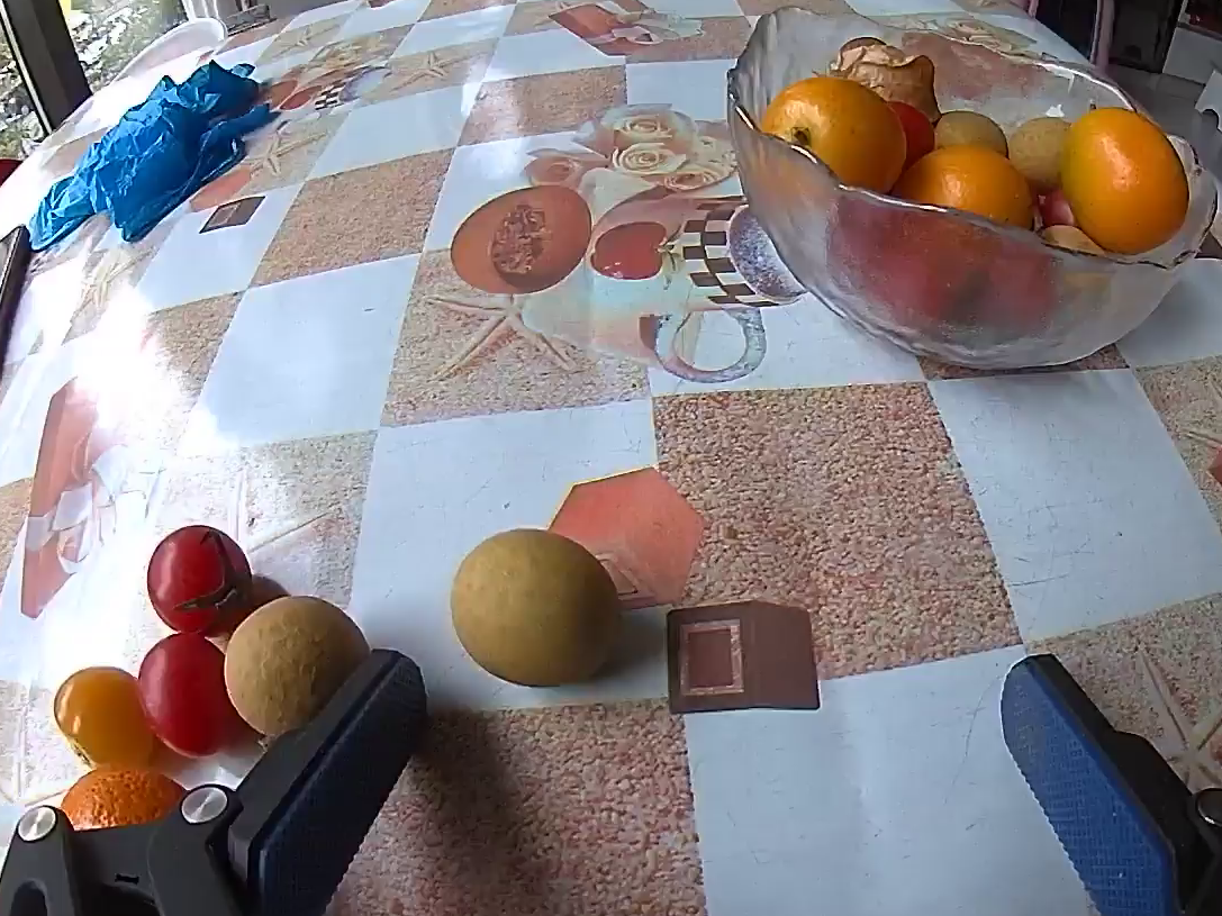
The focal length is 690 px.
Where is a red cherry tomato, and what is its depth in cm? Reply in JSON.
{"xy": [200, 586], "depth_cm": 10.4}
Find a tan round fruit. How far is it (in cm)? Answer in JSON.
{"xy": [537, 611], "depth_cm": 9.9}
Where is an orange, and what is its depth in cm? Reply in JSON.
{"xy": [1119, 165], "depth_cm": 13.3}
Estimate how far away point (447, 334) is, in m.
0.165
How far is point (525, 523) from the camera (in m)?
0.133
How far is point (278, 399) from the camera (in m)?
0.153
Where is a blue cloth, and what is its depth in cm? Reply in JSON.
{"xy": [175, 139], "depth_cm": 21.7}
